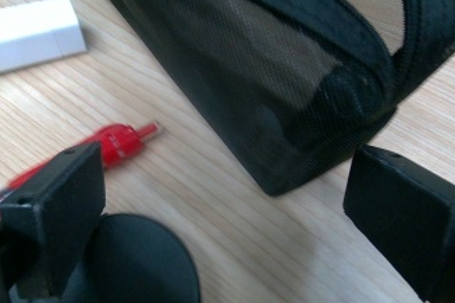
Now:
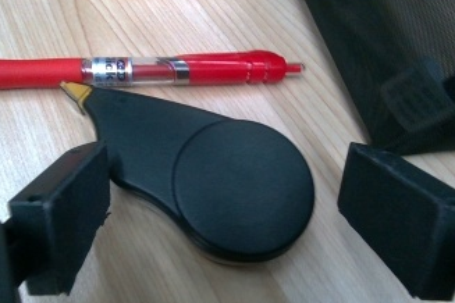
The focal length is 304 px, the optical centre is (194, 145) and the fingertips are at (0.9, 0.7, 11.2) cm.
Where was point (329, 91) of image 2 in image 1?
[203, 139]
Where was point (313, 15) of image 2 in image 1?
[159, 61]
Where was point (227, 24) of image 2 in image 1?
[74, 103]
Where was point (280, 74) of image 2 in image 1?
[137, 144]
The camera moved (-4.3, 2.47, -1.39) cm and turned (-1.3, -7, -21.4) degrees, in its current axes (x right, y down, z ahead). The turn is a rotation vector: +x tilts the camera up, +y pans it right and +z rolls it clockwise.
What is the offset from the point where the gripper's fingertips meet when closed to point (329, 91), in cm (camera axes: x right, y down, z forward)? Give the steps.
Match in image 1: (203, 139)
Lens distortion: small
Corrected for the turn = (203, 139) rotated by (1.3, 7, 21.4) degrees = (243, 143)
Shift in x = 243 - 329 = -86 px
Pixels from centre = 243 - 194 = 49 px
Depth = (focal length * move right - pixels from centre * move ahead) / shift = (304 * (-4.3) - 49 * (-1.39)) / (-86) = (-1307.2 - (-68.11)) / (-86) = -1239.09 / (-86) = 14.4 cm
Right of the camera = (x - centre x) * depth / focal length = (329 - 194) * 14.4 / 304 = 6.4 cm
Down from the camera = (y - centre y) * depth / focal length = (91 - 145) * 14.4 / 304 = -2.6 cm
From the fingertips = (right, down, depth) - fingertips = (6.4, -2.6, 14.4) - (0.9, 0.7, 11.2) = (5.5, -3.3, 3.2) cm
Between the fingers? no
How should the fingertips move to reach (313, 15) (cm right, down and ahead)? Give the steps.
Match in image 1: (159, 61)
Lens distortion: small
Corrected for the turn = (159, 61) rotated by (1.3, 7, 21.4) degrees = (230, 54)
Shift in x = 230 - 313 = -83 px
Pixels from centre = 230 - 194 = 36 px
Depth = (focal length * move right - pixels from centre * move ahead) / shift = (304 * (-4.3) - 36 * (-1.39)) / (-83) = (-1307.2 - (-50.04)) / (-83) = -1257.16 / (-83) = 15.1 cm
Right of the camera = (x - centre x) * depth / focal length = (313 - 194) * 15.1 / 304 = 5.9 cm
Down from the camera = (y - centre y) * depth / focal length = (15 - 145) * 15.1 / 304 = -6.5 cm
From the fingertips = (right, down, depth) - fingertips = (5.9, -6.5, 15.1) - (0.9, 0.7, 11.2) = (5.0, -7.2, 3.9) cm
Between the fingers? no
